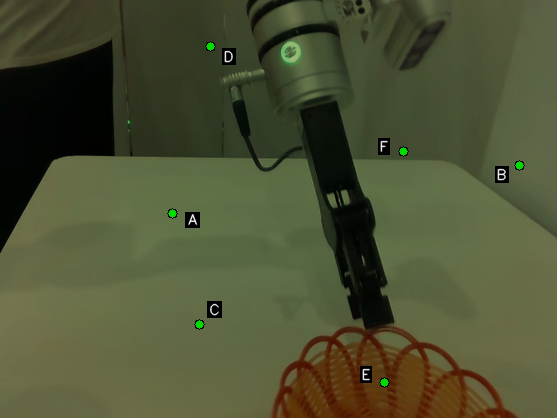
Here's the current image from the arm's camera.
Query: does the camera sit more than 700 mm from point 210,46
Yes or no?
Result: Yes.
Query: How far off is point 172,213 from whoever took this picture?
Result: Approximately 595 mm.
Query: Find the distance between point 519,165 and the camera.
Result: Approximately 742 mm.
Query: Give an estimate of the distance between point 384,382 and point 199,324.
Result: Approximately 161 mm.
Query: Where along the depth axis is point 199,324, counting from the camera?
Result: Approximately 428 mm.
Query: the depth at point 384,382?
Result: Approximately 336 mm.
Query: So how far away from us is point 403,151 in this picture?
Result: Approximately 1126 mm.
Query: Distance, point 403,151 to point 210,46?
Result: Approximately 935 mm.
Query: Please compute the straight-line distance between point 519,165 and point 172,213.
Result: Approximately 481 mm.
